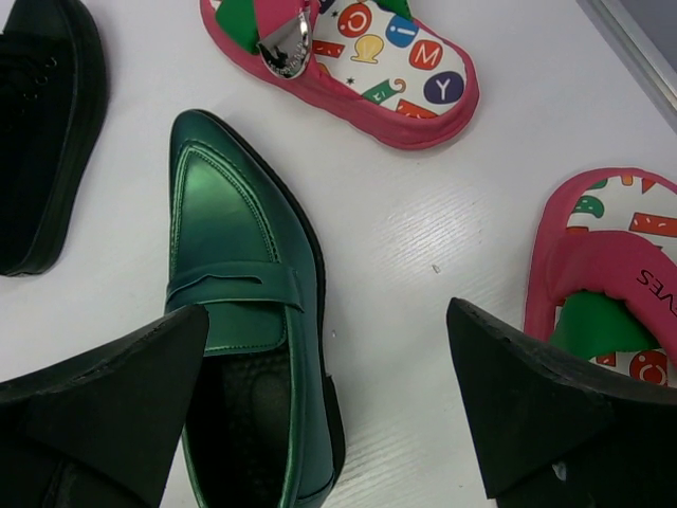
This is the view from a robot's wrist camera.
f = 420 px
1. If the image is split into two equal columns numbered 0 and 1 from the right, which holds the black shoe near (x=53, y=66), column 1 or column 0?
column 1
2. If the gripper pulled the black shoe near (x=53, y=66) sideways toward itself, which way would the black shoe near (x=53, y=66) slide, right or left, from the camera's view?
right
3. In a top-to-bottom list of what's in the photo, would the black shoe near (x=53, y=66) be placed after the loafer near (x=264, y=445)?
no
